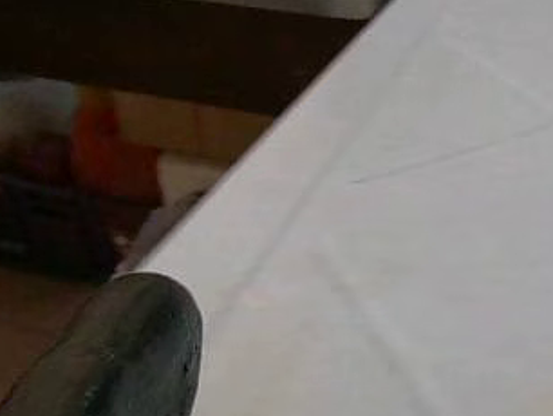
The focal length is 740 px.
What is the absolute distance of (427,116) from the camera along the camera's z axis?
0.260 meters

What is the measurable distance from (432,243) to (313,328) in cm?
4.6

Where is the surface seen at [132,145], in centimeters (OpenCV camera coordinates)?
(-18.3, -7.9, 101.2)

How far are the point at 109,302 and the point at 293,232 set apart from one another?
0.120m

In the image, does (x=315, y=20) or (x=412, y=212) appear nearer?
(x=412, y=212)

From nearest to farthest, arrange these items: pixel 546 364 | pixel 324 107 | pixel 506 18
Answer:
pixel 546 364 < pixel 324 107 < pixel 506 18

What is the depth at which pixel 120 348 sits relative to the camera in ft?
0.259

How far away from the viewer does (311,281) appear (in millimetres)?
189

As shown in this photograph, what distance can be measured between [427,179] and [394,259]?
4.2cm

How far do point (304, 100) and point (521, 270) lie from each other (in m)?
0.119

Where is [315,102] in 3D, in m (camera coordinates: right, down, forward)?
(0.015, -0.038, 0.274)

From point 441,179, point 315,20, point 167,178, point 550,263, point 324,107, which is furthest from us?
point 167,178

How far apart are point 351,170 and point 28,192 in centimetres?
95.7

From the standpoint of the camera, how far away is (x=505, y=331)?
167 millimetres

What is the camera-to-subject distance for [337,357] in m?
0.165

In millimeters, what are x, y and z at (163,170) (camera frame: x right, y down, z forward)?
(-141, -45, 987)

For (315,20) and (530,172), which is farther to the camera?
(315,20)

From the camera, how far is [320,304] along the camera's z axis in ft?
0.593

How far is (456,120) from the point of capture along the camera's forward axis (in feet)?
0.842

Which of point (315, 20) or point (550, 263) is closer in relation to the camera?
point (550, 263)

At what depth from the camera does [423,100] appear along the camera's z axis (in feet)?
0.890

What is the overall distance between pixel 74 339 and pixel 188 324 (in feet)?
0.057

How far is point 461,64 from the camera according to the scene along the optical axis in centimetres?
29.6
